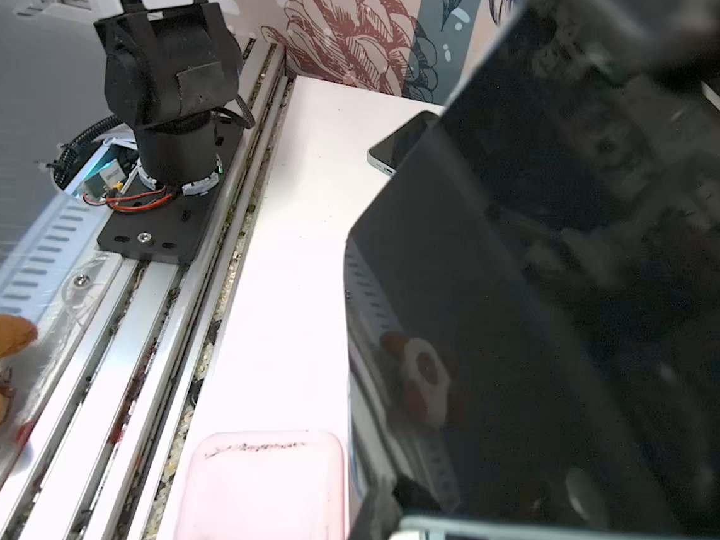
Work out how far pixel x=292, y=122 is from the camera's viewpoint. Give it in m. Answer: 0.531 m.
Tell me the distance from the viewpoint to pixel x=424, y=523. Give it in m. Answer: 0.081 m.
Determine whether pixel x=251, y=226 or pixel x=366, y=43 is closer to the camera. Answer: Pixel x=251, y=226.
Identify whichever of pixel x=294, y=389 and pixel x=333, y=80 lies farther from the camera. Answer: Pixel x=333, y=80.
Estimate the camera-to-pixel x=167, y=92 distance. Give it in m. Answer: 0.324 m.
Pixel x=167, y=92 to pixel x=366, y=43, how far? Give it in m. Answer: 0.399 m.
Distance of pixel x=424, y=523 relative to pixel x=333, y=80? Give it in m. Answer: 0.683 m.
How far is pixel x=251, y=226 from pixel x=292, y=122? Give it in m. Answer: 0.174 m.
